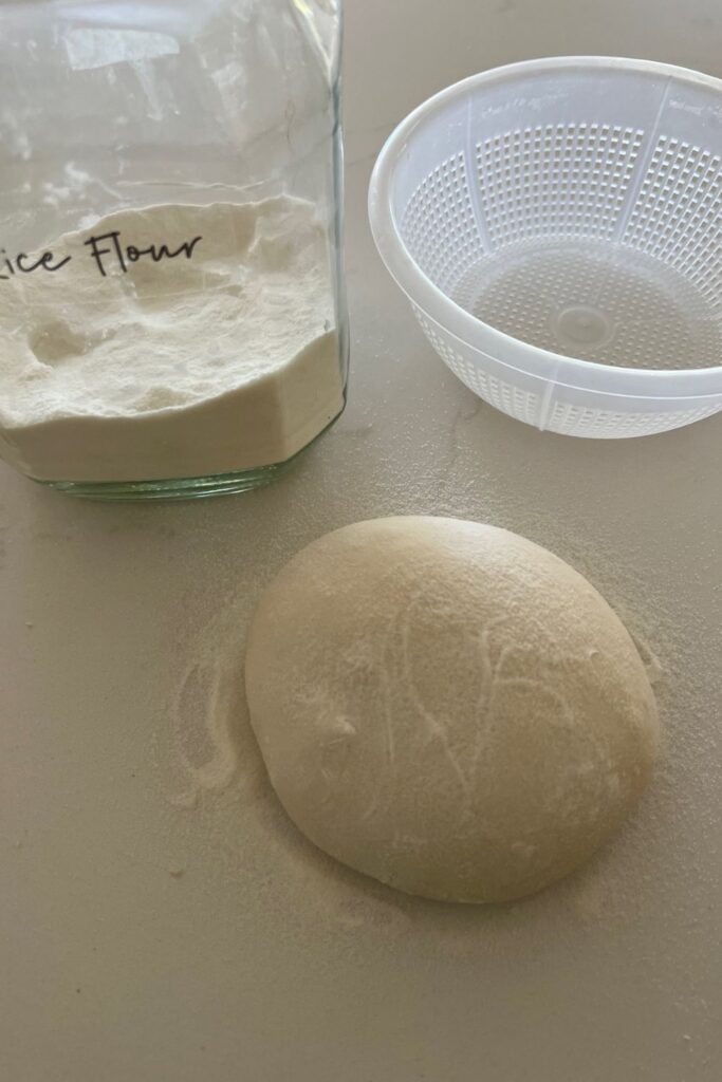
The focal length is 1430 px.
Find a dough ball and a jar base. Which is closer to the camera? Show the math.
Dough ball: pixel (447, 706), depth: about 58.0 cm
Jar base: pixel (183, 484), depth: about 68.7 cm
Compare the depths: 58.0 < 68.7
Closer: dough ball
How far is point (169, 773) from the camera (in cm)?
63.1
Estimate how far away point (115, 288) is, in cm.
65.5
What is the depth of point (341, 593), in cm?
61.5
